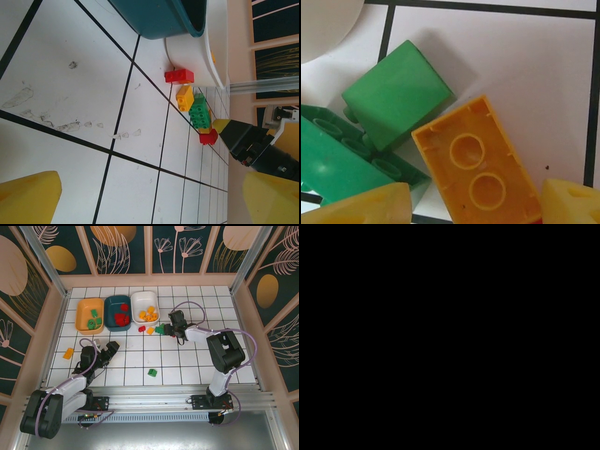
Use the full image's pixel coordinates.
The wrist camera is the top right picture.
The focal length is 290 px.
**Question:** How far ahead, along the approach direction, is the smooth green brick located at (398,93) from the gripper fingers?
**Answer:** About 4.1 cm, forward only.

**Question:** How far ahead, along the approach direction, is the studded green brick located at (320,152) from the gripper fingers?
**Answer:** About 1.7 cm, forward only.

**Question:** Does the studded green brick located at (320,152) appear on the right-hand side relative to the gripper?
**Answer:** No

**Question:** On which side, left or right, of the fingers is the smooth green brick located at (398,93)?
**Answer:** Hmm, left.

